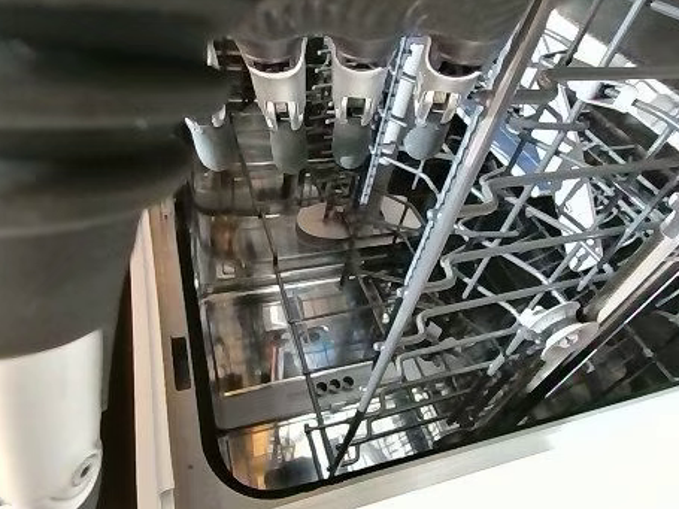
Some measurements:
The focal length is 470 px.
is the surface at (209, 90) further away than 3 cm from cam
Yes
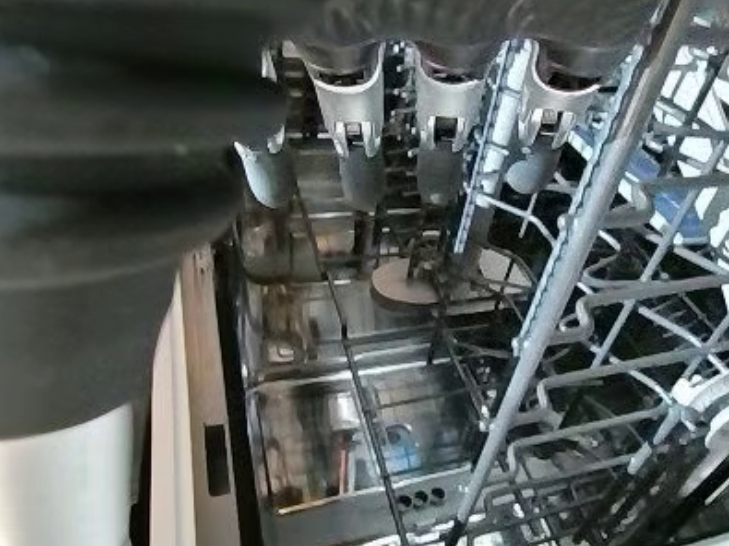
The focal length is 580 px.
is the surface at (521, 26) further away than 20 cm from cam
No
